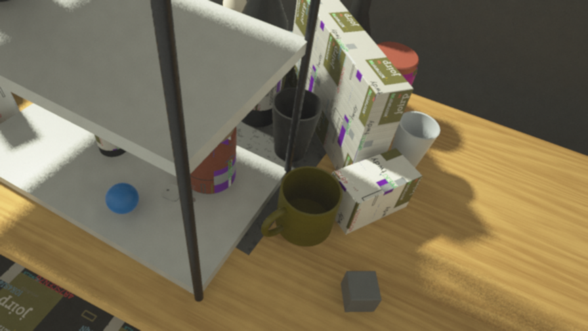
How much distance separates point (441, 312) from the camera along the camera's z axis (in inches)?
21.42

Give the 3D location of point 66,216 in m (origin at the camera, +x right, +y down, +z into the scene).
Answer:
(-0.311, 0.069, 0.557)

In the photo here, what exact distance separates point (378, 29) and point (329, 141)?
15.82 inches

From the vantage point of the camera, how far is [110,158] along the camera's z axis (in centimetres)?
62.7

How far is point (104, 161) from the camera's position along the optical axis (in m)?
0.62

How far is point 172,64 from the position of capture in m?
0.25

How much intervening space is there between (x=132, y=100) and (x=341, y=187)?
1.008 feet

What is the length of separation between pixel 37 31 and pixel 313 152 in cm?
43.1

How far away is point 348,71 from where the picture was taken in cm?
58.5

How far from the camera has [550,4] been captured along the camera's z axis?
777 mm

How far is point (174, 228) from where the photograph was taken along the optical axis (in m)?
0.56

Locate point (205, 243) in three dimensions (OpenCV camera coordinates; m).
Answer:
(-0.119, 0.105, 0.550)

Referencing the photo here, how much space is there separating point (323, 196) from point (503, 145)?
0.41 meters

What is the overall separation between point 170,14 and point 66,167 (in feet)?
1.54

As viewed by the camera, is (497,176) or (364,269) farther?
(497,176)

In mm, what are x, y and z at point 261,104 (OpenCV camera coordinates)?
(-55, -105, 696)

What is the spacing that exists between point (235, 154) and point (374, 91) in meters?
0.21

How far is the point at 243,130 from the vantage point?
726 millimetres

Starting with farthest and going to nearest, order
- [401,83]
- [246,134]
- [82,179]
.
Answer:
[246,134]
[82,179]
[401,83]

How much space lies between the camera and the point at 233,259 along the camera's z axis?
55.9 centimetres

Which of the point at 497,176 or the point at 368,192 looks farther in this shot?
the point at 497,176

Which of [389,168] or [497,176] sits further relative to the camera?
[497,176]

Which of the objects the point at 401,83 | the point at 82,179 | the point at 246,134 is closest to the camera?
the point at 401,83
